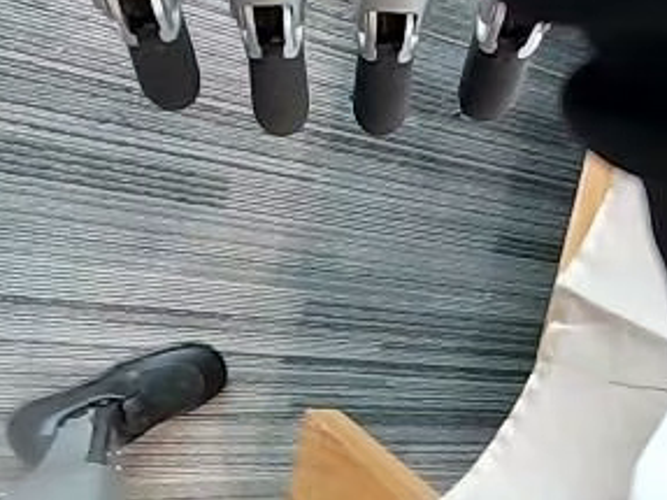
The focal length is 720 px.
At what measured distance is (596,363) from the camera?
0.398 metres

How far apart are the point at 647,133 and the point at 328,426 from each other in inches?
24.38

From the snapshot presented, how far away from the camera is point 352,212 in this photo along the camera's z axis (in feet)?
2.140

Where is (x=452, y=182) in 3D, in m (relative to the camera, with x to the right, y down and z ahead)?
(0.112, -0.064, 0.685)

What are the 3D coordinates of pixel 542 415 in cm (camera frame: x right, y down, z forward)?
(12.2, 9.6, 42.5)

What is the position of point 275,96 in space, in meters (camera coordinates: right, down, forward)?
(-0.014, -0.038, 0.177)

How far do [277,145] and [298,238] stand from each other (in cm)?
8.4

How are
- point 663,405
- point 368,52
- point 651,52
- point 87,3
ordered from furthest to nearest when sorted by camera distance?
1. point 87,3
2. point 663,405
3. point 368,52
4. point 651,52

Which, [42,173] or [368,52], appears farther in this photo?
[42,173]

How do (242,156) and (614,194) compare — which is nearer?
(614,194)

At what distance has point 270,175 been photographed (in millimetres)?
615

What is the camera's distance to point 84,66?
0.540 meters

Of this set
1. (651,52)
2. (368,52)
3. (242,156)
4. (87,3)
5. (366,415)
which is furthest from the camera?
(366,415)

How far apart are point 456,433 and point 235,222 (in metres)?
0.338

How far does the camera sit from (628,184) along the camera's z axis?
15.84 inches

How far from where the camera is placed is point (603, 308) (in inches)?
15.64

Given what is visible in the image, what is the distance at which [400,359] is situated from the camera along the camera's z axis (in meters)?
0.710

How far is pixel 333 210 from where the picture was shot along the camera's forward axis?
645 millimetres

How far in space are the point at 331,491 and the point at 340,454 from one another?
0.107 ft

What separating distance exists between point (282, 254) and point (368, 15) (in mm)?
485

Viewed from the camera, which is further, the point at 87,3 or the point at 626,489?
the point at 87,3

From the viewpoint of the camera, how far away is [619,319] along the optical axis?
0.389 meters

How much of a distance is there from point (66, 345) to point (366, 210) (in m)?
0.279
